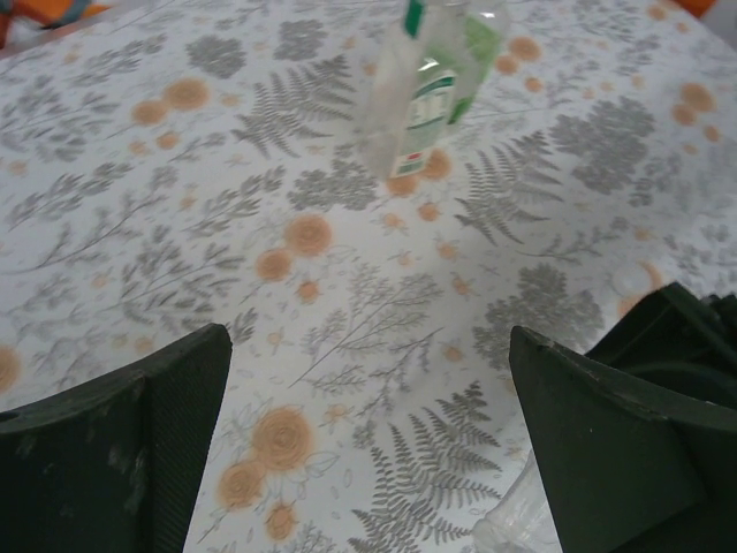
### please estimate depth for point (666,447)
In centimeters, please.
7.2 centimeters

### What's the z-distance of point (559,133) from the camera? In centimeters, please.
49.1 centimeters

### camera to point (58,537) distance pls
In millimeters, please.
70 millimeters

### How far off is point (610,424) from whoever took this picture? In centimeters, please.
8.8 centimeters

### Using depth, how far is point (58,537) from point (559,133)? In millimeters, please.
534 millimeters

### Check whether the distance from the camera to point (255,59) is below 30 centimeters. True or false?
False

